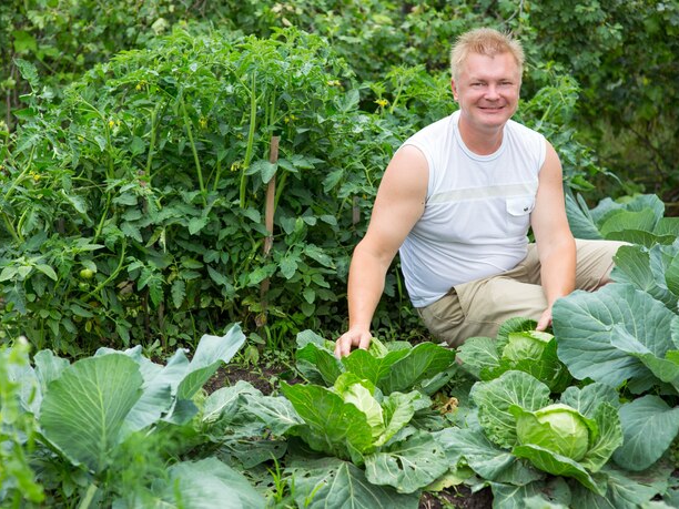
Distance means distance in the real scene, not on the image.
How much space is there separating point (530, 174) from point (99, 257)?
1.86 metres

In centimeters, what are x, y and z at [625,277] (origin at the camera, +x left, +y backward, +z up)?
(-109, -357, -9)

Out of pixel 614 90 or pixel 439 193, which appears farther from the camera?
pixel 614 90

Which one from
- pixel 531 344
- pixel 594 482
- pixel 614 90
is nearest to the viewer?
pixel 594 482

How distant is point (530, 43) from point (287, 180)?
2163 mm

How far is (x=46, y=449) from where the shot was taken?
2.75 meters

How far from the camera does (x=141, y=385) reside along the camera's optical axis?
2.71 metres

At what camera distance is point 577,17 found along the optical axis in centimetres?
593

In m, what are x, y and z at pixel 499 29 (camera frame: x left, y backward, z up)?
(-1.00, -5.83, 1.40)

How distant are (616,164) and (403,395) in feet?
16.0

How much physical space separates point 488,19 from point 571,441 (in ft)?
11.9

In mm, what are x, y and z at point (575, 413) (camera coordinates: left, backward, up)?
(-717, -2849, -483)

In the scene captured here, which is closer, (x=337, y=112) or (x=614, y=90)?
(x=337, y=112)

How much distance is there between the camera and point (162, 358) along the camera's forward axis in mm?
4026

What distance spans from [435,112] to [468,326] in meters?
1.32

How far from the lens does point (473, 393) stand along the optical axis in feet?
10.0

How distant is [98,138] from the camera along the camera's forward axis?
12.5 feet

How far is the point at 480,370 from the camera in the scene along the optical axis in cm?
339

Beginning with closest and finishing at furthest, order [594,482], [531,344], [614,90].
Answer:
[594,482] < [531,344] < [614,90]

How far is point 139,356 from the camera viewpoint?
116 inches

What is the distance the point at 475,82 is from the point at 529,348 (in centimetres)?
105

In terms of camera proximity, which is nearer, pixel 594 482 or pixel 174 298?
pixel 594 482

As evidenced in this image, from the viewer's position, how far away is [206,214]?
13.0 feet
